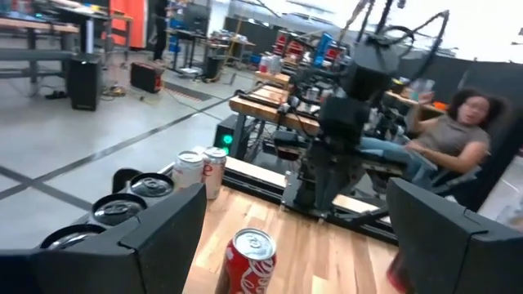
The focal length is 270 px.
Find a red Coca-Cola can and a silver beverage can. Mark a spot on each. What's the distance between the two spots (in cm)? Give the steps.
Red Coca-Cola can: at (249, 260), depth ≈ 33.3 cm
Silver beverage can: at (188, 167), depth ≈ 59.0 cm
Difference in the image plane ≈ 17.9 cm
Depth difference = 59.0 - 33.3 = 25.7 cm
Distance = √(difference in the image plane² + depth difference²) = √(17.9² + 25.7²) = 31.3 cm
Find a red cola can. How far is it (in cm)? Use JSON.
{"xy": [398, 278], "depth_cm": 56.1}
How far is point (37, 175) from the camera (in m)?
1.907
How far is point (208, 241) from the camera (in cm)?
55.4
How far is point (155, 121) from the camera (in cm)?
341.3
